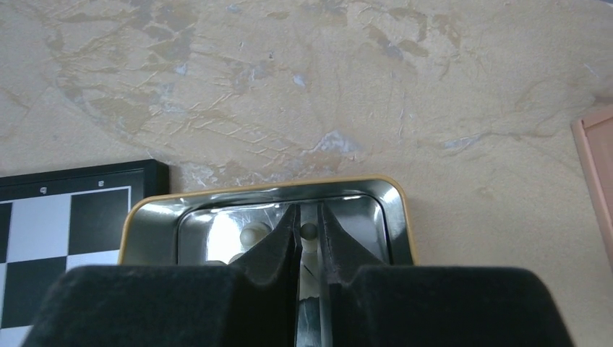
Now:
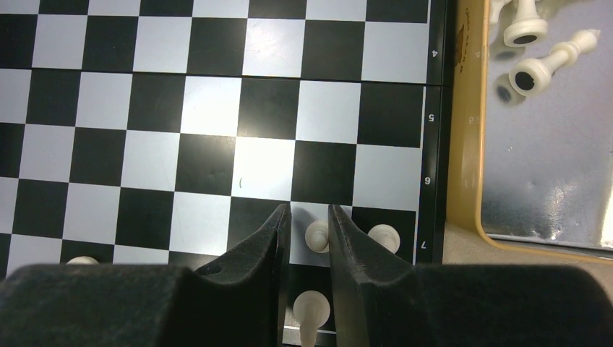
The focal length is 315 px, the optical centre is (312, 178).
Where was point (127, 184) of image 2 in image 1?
out of view
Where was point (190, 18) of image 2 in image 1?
out of view
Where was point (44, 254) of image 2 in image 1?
out of view
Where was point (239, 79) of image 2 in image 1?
out of view
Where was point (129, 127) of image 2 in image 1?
out of view
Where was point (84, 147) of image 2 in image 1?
out of view
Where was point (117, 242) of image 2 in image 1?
out of view
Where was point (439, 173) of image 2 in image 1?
out of view
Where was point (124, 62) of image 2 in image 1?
out of view
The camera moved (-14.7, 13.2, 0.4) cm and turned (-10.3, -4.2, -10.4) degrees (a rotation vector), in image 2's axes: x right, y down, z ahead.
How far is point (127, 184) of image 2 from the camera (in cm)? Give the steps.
Same point in image 1: out of view, so can't triangulate
Depth by eye ≈ 17.0 cm
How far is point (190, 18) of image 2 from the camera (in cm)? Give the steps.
Same point in image 1: out of view, so can't triangulate
Depth by eye ≈ 17.1 cm
